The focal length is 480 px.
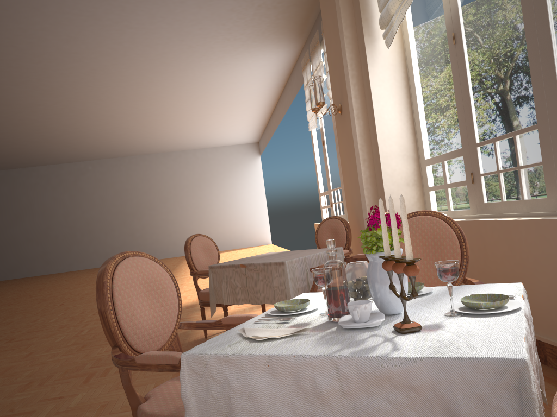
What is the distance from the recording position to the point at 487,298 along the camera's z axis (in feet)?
4.26

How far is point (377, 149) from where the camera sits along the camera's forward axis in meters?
4.23

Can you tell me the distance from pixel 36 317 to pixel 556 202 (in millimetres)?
6790

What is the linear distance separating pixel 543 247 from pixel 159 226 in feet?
55.0

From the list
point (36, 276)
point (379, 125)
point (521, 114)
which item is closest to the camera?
point (521, 114)

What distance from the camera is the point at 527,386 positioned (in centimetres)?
85

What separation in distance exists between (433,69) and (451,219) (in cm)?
208

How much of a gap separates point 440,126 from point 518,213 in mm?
1108

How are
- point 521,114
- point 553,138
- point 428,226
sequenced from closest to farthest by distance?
1. point 428,226
2. point 553,138
3. point 521,114

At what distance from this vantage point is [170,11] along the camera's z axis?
261 inches

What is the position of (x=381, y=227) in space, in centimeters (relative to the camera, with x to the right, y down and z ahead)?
(26, 3, 121)

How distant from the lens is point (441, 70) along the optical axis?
12.0 ft

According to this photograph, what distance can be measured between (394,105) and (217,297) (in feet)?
7.35

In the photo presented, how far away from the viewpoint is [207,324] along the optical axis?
1929mm

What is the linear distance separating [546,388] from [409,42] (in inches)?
116

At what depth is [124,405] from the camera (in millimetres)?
2838

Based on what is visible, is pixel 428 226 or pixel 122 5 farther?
pixel 122 5

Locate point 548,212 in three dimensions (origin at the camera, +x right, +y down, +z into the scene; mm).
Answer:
(1494, -13, 2673)

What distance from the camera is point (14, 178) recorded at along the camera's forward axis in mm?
17656

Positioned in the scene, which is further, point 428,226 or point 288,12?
point 288,12

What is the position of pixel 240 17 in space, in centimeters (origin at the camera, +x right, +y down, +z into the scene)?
(-57, -292, 714)

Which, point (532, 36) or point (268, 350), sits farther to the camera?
point (532, 36)

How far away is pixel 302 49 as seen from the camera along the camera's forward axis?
8816 mm
